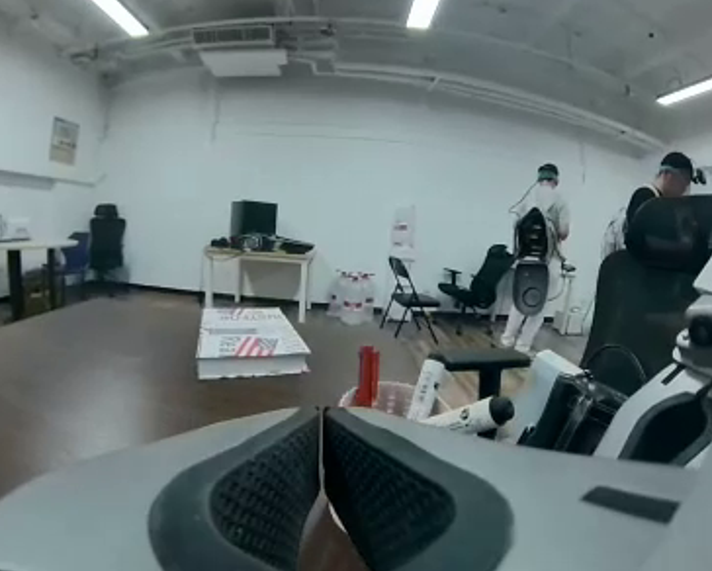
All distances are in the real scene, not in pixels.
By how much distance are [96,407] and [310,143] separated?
366.9cm

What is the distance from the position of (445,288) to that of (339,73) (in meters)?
2.793

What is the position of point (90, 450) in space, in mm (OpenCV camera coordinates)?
(-252, 170, 203)

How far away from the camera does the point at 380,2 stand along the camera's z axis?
2.477 metres

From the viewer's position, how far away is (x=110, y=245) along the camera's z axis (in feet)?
10.163

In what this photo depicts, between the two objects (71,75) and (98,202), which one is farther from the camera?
(98,202)

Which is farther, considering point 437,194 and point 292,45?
point 437,194

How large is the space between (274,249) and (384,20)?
241.3 centimetres

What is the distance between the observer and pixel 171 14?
2146 millimetres

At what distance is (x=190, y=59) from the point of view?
289.3cm

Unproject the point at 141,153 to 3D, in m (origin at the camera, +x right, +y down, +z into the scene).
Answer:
(-2.891, -1.787, 3.161)

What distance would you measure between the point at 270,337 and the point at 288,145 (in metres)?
3.471

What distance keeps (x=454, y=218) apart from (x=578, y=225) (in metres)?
2.004

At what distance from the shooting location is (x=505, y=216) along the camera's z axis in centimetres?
371.3

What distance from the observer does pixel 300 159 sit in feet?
11.167

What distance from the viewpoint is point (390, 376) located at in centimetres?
48.2

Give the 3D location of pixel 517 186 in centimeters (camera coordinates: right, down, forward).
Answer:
(220.3, -129.1, 367.0)

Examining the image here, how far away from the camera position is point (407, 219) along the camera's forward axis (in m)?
3.564

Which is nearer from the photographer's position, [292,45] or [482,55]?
[292,45]

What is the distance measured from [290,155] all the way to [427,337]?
2.679 m

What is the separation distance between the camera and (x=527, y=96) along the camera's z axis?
291.7cm
